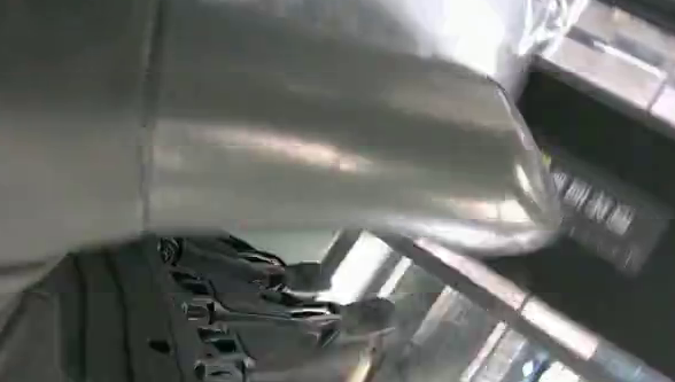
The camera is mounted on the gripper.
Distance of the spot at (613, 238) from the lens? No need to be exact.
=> approx. 0.32 m
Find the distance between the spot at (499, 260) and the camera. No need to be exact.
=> approx. 0.34 m
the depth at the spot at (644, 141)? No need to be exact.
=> approx. 0.33 m
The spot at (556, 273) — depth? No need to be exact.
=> approx. 0.33 m
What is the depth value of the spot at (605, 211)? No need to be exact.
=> approx. 0.32 m
